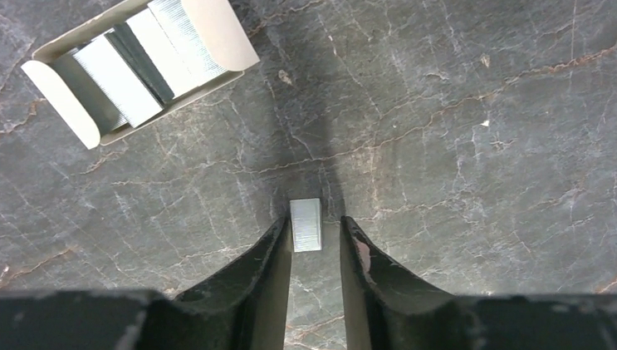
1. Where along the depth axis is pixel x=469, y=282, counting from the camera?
173 mm.
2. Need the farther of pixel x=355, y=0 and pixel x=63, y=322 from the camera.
Pixel x=355, y=0.
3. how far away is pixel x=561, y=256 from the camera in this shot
170 mm.
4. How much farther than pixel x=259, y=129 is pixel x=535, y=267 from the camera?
38 mm.
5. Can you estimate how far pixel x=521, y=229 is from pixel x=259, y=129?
127 mm.
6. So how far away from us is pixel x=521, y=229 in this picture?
162 mm.
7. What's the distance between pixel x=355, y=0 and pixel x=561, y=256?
155 mm.
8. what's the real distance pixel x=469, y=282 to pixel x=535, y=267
33 mm.
